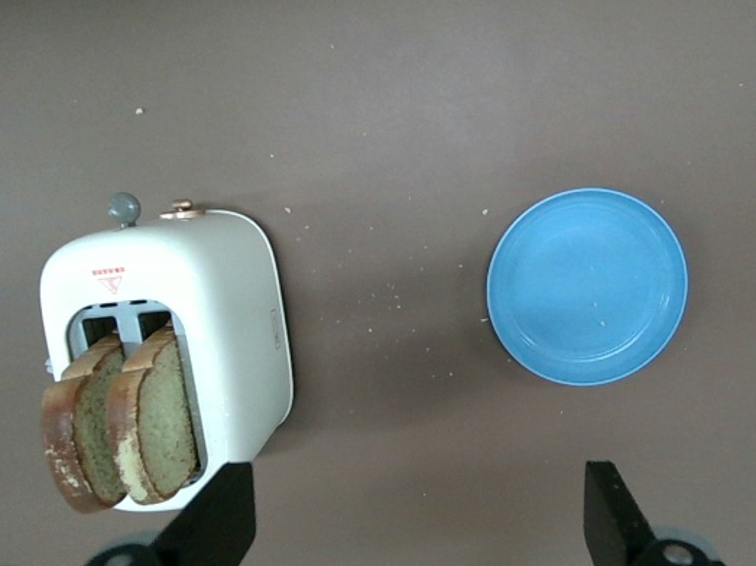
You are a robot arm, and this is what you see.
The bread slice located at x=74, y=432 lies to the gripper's left.
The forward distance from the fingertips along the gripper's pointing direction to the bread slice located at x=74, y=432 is 18.6 cm.
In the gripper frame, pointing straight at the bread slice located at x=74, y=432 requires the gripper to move down.
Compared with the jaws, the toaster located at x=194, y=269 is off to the left.
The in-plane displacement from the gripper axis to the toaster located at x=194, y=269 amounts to 18.2 cm to the left and 3.5 cm up.
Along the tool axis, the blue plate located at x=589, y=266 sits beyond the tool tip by 40.3 cm.
